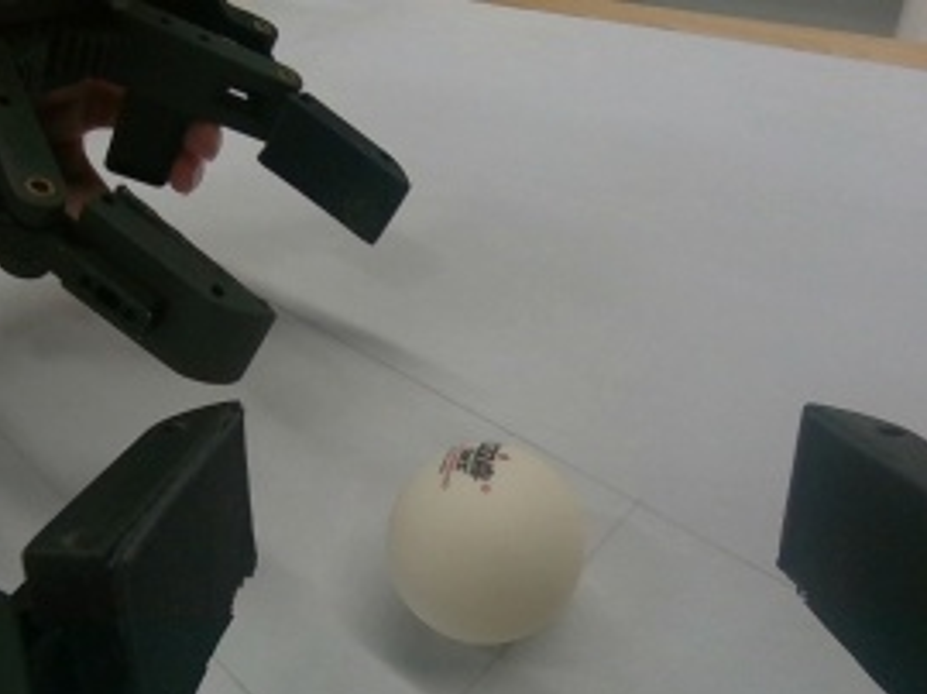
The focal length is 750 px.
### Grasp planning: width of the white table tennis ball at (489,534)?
0.037 m

